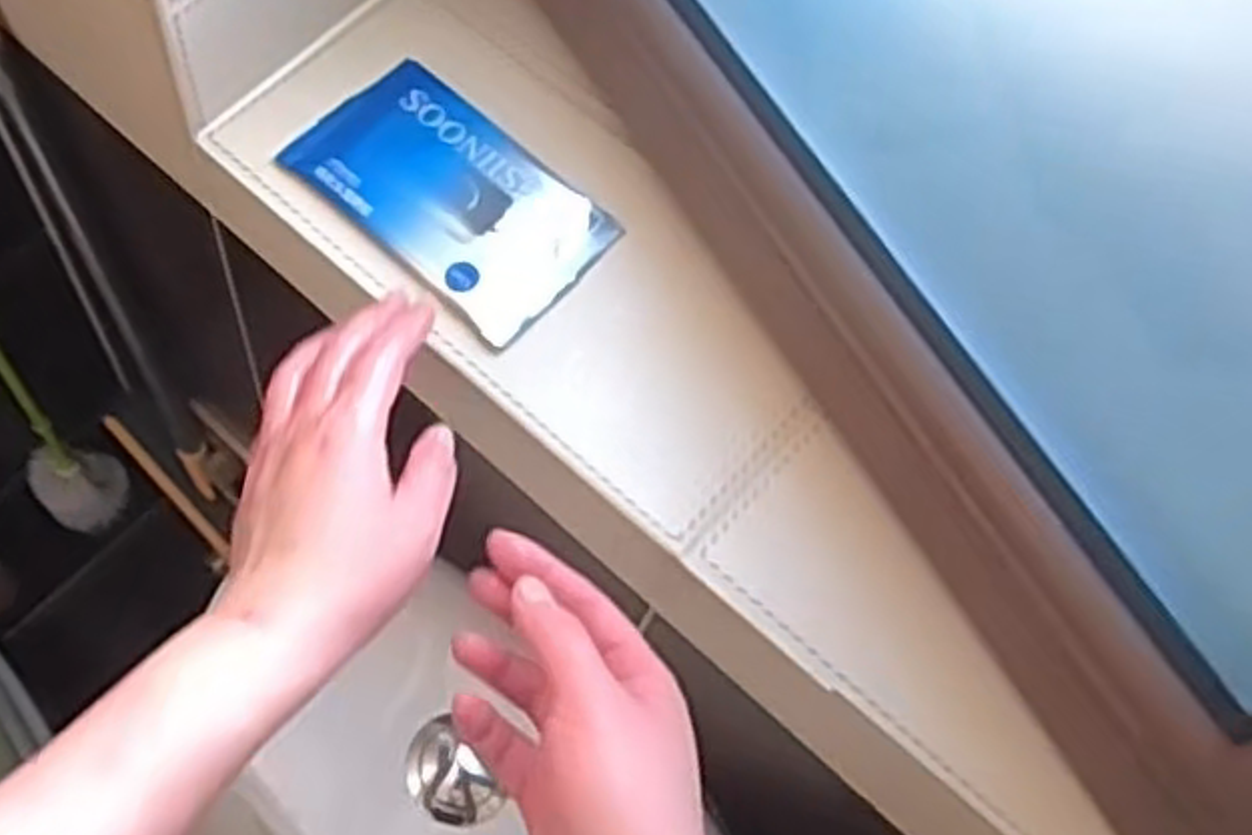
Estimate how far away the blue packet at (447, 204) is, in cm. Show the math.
Opposite edges: (334, 107), (562, 301)
True size ≈ 13.9 cm
Apparent size = √((562 - 334)² + (301 - 107)²) = 299 px
Focal length ≈ 1250 px
Distance from the camera = focal length × true size / apparent size = 1250 × 13.9 / 299 = 58.1 cm
